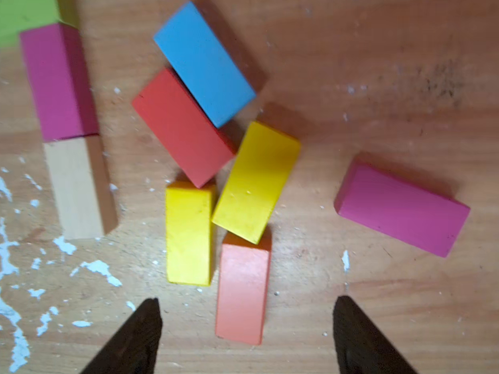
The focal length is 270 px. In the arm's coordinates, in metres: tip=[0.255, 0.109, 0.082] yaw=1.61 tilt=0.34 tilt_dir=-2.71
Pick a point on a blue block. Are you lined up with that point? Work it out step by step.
Blue block: at (204, 63)
Going straight down, the gripper lands at: (264, 236)
Offset right in the picture ≈ -0.034 m
Offset up in the picture ≈ 0.090 m
Picture right, in the arm's axes = (cos(yaw), sin(yaw)) = (cos(1.61), sin(1.61)) = (-0.039, 0.999)
Picture up, in the arm's axes = (-sin(yaw), cos(yaw)) = (-0.999, -0.039)
Move = offset right · picture right + offset up · picture up = -0.034 · (-0.039, 0.999) + 0.090 · (-0.999, -0.039) = (-0.089, -0.037) m
Target = tip + move = (0.255, 0.109) + (-0.089, -0.037) = (0.166, 0.072) m
Distance to move = √((-0.089)² + (-0.037)²) = 0.096 m
Lined up (within 0.02 m)? 0.096 ≥ 0.02, so no
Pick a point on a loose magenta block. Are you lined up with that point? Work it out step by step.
Loose magenta block: at (402, 209)
Going straight down, the gripper lands at: (264, 236)
Offset right in the picture ≈ 0.074 m
Offset up in the picture ≈ 0.018 m
Picture right, in the arm's axes = (cos(yaw), sin(yaw)) = (cos(1.61), sin(1.61)) = (-0.039, 0.999)
Picture up, in the arm's axes = (-sin(yaw), cos(yaw)) = (-0.999, -0.039)
Move = offset right · picture right + offset up · picture up = 0.074 · (-0.039, 0.999) + 0.018 · (-0.999, -0.039) = (-0.021, 0.073) m
Target = tip + move = (0.255, 0.109) + (-0.021, 0.073) = (0.234, 0.182) m
Distance to move = √((-0.021)² + 0.073²) = 0.076 m
Lined up (within 0.02 m)? 0.076 ≥ 0.02, so no
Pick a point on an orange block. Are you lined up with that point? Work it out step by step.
Orange block: at (243, 324)
Going straight down, the gripper lands at: (264, 236)
Offset right in the picture ≈ -0.013 m
Offset up in the picture ≈ -0.057 m
Picture right, in the arm's axes = (cos(yaw), sin(yaw)) = (cos(1.61), sin(1.61)) = (-0.039, 0.999)
Picture up, in the arm's axes = (-sin(yaw), cos(yaw)) = (-0.999, -0.039)
Move = offset right · picture right + offset up · picture up = -0.013 · (-0.039, 0.999) + (-0.057) · (-0.999, -0.039) = (0.057, -0.011) m
Target = tip + move = (0.255, 0.109) + (0.057, -0.011) = (0.312, 0.098) m
Distance to move = √(0.057² + (-0.011)²) = 0.058 m
Lined up (within 0.02 m)? 0.058 ≥ 0.02, so no
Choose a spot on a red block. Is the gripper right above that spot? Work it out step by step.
Red block: at (182, 126)
Going straight down, the gripper lands at: (264, 236)
Offset right in the picture ≈ -0.048 m
Offset up in the picture ≈ 0.058 m
Picture right, in the arm's axes = (cos(yaw), sin(yaw)) = (cos(1.61), sin(1.61)) = (-0.039, 0.999)
Picture up, in the arm's axes = (-sin(yaw), cos(yaw)) = (-0.999, -0.039)
Move = offset right · picture right + offset up · picture up = -0.048 · (-0.039, 0.999) + 0.058 · (-0.999, -0.039) = (-0.056, -0.050) m
Target = tip + move = (0.255, 0.109) + (-0.056, -0.050) = (0.199, 0.059) m
Distance to move = √((-0.056)² + (-0.050)²) = 0.075 m
Lined up (within 0.02 m)? 0.075 ≥ 0.02, so no
